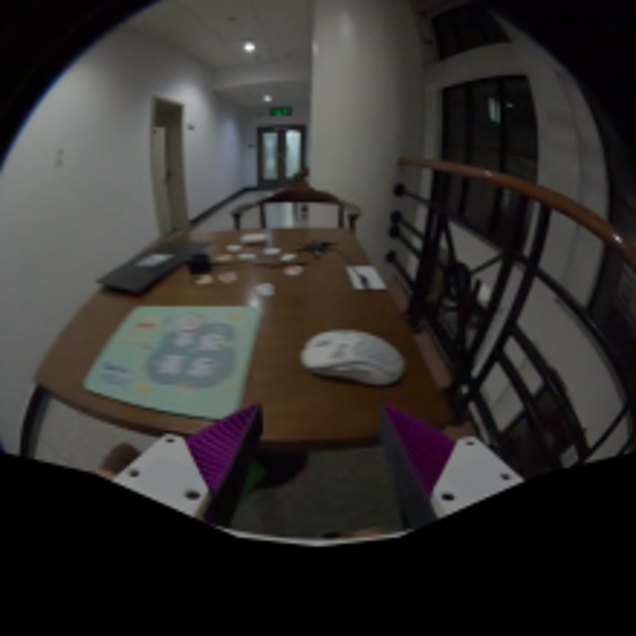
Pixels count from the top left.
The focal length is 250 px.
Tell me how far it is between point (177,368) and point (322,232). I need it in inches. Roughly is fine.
Roughly 24 inches.
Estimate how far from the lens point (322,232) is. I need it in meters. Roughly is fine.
Depth: 0.77 meters.
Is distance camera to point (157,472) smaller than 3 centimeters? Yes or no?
no
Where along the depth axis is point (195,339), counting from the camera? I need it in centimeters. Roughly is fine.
That's 34 centimeters.
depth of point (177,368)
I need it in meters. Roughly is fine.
Somewhere near 0.29 meters.
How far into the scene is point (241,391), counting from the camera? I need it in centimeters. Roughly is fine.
About 27 centimeters.
